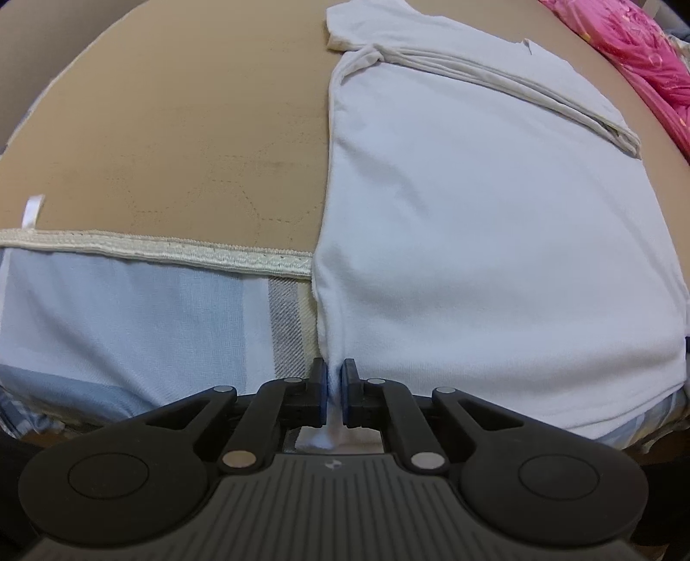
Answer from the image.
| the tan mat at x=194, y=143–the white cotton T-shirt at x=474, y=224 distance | 20.2 centimetres |
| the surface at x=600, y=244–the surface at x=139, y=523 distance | 31.8 centimetres |
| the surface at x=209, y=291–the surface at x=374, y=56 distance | 25.9 centimetres |
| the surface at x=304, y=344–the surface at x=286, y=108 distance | 18.1 centimetres |
